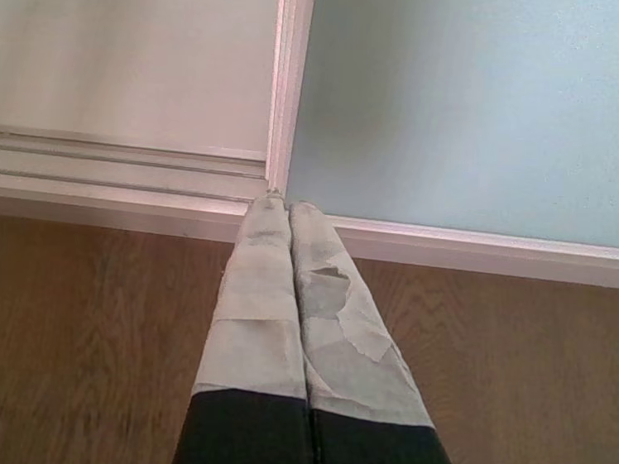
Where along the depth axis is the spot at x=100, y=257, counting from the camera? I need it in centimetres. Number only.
73.0
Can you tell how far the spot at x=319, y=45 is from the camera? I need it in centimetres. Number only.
45.0
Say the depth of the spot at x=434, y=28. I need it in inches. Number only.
17.1
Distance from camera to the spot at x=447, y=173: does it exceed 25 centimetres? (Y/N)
Y
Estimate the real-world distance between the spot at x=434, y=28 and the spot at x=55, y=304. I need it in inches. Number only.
22.6
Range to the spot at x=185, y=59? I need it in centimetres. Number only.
81.1
